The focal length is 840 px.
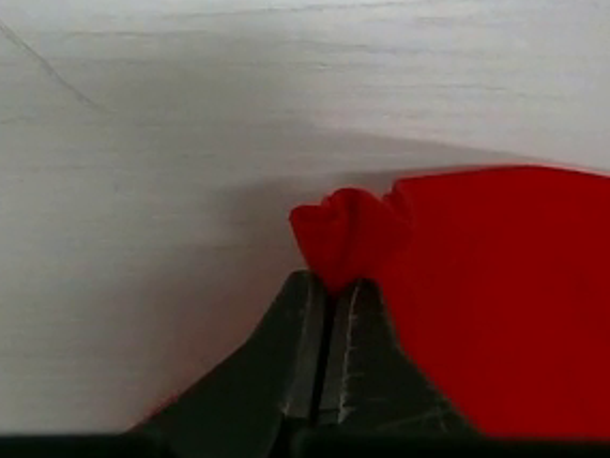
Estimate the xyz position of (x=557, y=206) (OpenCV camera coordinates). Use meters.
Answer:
(0.058, -0.005, 0.190)

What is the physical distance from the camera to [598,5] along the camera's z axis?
0.596 feet

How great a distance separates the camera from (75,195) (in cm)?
18.3

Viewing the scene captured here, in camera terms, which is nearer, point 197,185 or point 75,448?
point 75,448

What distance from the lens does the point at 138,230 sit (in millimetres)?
186

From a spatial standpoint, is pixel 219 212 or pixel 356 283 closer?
pixel 356 283

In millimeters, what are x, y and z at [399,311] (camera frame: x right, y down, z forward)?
(22, 19, 191)

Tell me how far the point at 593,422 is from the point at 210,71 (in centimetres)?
12.4

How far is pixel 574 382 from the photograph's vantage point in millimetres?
200

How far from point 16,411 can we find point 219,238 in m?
0.060

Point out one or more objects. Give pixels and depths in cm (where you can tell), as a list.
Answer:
- sleeve (555, 300): 19.5 cm
- red cloth (352, 232)

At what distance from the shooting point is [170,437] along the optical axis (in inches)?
3.17

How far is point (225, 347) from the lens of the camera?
0.195 metres

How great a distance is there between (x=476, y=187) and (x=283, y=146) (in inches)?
1.74

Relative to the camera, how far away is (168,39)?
177 mm

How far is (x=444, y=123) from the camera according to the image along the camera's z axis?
186 mm

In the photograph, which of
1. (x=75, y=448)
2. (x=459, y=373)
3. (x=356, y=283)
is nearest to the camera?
(x=75, y=448)

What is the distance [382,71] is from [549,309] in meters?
0.068
